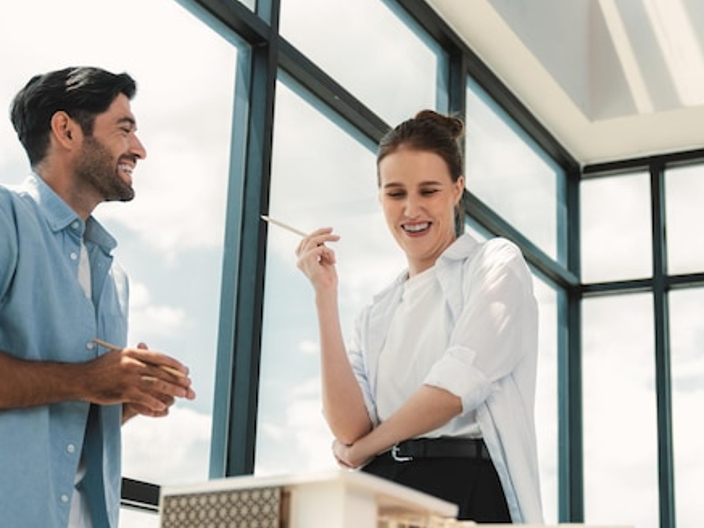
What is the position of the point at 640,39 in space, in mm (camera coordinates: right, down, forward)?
(1171, -912, 5086)

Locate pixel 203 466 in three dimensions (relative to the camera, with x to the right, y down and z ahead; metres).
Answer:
(-0.35, 0.47, 2.88)

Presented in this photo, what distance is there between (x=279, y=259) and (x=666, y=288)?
2519 mm

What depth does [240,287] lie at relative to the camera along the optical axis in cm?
303

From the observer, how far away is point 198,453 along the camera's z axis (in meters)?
2.86

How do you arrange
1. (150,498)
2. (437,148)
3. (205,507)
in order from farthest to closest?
(150,498)
(437,148)
(205,507)

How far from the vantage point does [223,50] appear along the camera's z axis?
315 centimetres

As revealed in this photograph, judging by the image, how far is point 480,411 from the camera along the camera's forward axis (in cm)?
186

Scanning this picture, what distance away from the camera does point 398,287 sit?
6.94 feet

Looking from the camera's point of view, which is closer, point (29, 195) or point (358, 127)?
point (29, 195)

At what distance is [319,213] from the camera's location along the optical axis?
3425 mm

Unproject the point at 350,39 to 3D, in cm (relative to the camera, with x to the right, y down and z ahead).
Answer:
(-1, -68, 376)

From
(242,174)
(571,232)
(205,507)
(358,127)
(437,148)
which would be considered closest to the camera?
(205,507)

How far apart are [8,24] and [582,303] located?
11.5 ft

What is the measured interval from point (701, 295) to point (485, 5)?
1.69 m

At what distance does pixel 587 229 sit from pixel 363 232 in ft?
6.98

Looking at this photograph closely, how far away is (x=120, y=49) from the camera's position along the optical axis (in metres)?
2.73

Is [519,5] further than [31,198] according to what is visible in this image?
Yes

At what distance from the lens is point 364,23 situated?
3.87 metres

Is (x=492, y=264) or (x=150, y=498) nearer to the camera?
(x=492, y=264)

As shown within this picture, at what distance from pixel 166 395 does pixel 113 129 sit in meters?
0.48

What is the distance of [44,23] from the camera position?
2.51 metres

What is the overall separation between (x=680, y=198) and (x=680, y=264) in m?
0.30
